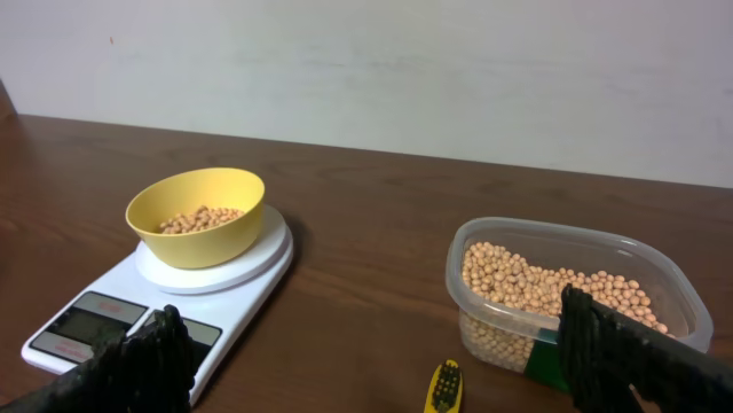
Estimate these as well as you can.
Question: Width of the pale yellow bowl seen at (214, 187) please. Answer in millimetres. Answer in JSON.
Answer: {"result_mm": 108}

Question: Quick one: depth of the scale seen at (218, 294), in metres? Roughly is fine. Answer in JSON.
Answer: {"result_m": 0.32}

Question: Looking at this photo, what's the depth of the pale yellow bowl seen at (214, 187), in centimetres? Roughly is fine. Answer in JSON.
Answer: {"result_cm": 39}

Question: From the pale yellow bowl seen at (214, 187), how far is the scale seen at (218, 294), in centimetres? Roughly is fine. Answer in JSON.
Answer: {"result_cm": 12}

